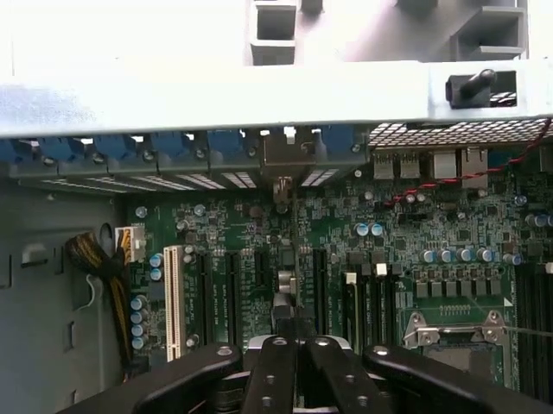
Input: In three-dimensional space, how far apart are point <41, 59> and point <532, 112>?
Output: about 31.4cm
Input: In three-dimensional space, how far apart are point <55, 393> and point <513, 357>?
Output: about 28.7cm
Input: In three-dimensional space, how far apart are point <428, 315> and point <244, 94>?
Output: about 21.4cm
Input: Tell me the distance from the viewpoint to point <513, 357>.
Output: about 23.7cm
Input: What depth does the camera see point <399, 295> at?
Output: about 23.8cm
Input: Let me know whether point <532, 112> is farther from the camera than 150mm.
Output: no
